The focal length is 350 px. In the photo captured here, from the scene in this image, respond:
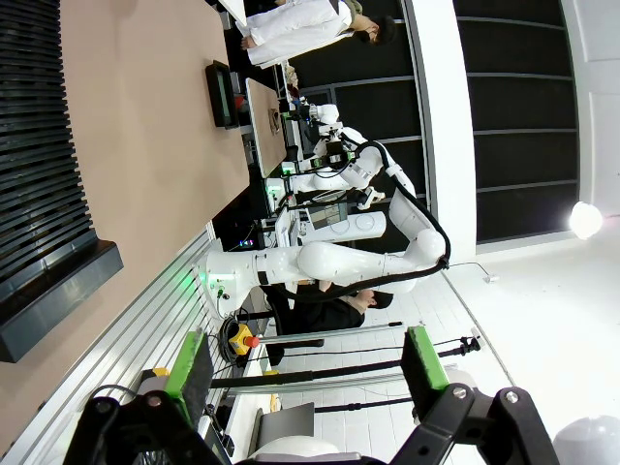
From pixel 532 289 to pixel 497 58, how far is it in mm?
3251

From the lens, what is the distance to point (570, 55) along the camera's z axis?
151.80 inches

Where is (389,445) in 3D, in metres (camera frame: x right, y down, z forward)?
(0.657, 1.693, 2.469)

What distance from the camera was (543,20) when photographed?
3.699m

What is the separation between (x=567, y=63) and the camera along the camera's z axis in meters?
3.920

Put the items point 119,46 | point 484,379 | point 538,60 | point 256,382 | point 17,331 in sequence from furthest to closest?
point 538,60
point 484,379
point 256,382
point 119,46
point 17,331

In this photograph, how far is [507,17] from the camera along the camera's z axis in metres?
3.778

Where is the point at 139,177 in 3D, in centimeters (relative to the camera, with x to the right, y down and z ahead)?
(-25.2, -8.9, 47.5)

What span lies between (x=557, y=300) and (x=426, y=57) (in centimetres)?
355.1

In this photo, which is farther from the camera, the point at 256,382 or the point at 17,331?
the point at 256,382

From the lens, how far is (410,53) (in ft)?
13.879

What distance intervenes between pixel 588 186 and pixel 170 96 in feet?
20.049

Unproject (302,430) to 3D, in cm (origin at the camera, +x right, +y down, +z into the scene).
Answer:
(-2.2, 62.6, 102.3)

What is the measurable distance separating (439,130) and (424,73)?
811 millimetres

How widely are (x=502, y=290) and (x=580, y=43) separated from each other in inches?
157.76

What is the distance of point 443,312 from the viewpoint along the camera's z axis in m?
4.003

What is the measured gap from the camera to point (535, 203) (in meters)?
4.876

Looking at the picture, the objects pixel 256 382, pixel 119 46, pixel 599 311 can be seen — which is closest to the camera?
pixel 119 46

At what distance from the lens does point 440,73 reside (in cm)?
412.8

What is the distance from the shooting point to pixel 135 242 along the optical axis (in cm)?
44.6

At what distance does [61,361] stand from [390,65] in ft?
16.201

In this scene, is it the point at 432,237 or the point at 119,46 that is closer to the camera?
the point at 119,46

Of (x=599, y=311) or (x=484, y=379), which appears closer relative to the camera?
(x=484, y=379)
